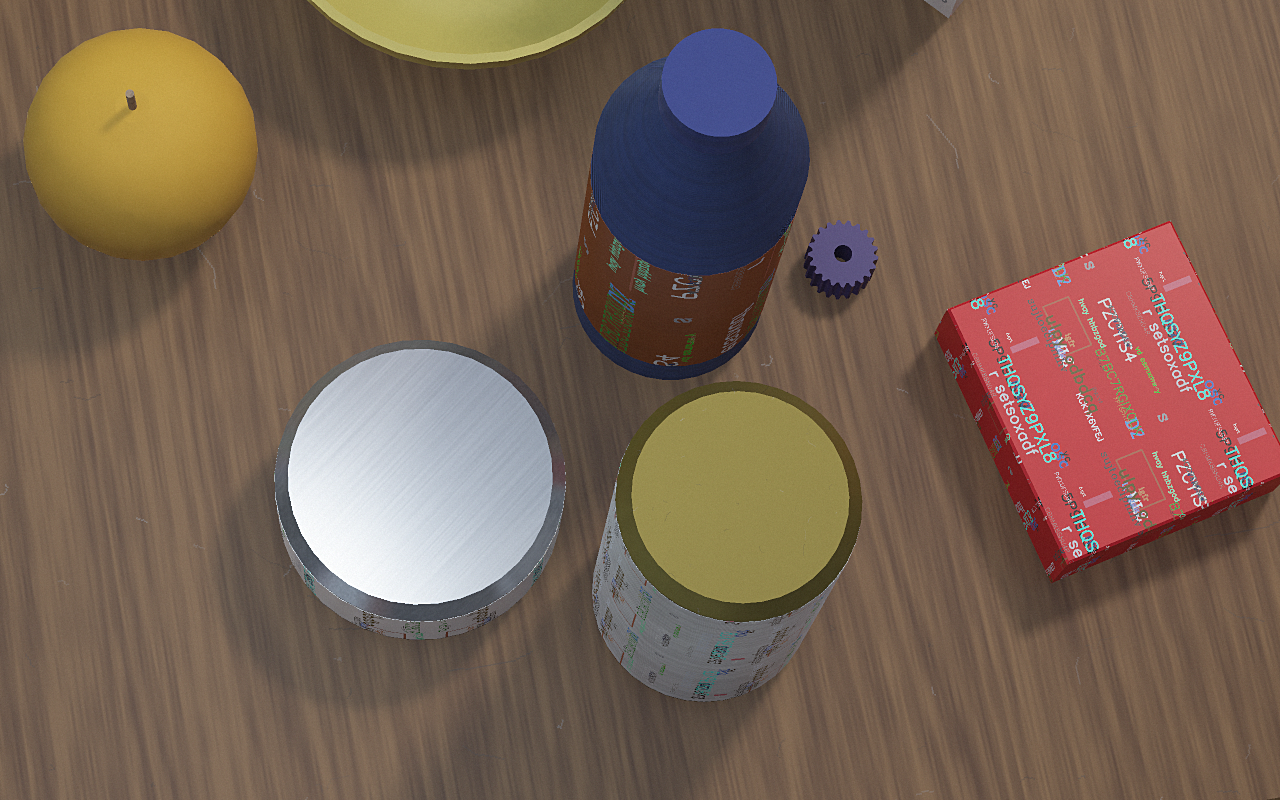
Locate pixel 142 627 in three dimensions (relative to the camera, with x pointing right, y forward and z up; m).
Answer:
(-0.148, 0.962, -0.067)

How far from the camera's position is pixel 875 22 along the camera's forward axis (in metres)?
1.03

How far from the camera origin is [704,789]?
37.80 inches

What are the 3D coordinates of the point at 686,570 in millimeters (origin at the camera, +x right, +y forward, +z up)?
(12, 853, -45)

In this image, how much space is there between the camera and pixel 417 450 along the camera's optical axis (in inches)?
37.26

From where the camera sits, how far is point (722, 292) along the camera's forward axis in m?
0.91

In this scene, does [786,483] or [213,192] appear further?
[213,192]

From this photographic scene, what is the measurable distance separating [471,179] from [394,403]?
0.304 feet

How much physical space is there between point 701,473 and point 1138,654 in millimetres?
189

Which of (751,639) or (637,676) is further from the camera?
(637,676)

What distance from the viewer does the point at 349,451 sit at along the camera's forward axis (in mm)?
945

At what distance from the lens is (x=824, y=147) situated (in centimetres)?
101.9

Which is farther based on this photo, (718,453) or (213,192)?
(213,192)

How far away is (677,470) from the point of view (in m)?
0.86

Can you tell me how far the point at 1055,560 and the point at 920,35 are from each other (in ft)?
0.59

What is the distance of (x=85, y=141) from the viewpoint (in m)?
0.94

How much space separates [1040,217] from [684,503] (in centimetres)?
21.4

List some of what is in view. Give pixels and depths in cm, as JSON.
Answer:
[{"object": "bottle", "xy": [688, 207], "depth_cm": 86.6}, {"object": "box", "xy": [1111, 400], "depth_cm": 97.4}]
